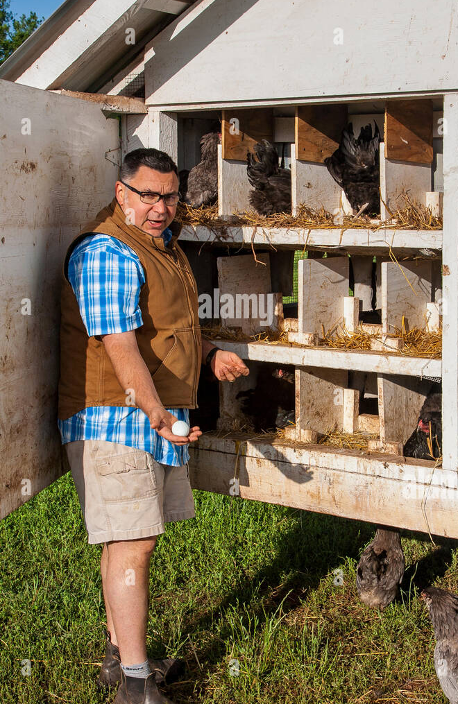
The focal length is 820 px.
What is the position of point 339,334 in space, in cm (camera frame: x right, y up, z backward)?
(54, 8, -399)

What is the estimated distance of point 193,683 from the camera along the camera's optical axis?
365 cm

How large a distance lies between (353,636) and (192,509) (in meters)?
1.11

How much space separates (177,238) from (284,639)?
6.52ft

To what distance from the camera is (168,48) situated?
3732mm

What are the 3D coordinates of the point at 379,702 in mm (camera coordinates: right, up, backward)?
(648, -1507, -3535)

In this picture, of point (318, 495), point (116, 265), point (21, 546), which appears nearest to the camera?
point (116, 265)

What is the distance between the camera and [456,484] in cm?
328

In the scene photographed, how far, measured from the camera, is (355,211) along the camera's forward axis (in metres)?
4.10

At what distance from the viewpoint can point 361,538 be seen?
5.30 meters

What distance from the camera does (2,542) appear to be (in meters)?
5.16

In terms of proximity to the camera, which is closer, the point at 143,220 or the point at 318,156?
the point at 143,220

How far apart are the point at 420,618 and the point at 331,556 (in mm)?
874

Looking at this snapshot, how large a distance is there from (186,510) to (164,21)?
2.22 m

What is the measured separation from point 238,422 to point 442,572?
1.73 metres

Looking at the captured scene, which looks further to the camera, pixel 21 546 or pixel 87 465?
pixel 21 546

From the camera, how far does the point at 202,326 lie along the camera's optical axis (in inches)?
167

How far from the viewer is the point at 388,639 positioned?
13.1 feet

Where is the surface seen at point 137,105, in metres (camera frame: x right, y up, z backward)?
(-0.43, 1.16, -3.86)

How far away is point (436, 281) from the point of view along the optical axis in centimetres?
405

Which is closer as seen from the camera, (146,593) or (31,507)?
(146,593)

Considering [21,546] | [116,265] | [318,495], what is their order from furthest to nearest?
[21,546] > [318,495] > [116,265]

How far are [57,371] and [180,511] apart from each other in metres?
0.82
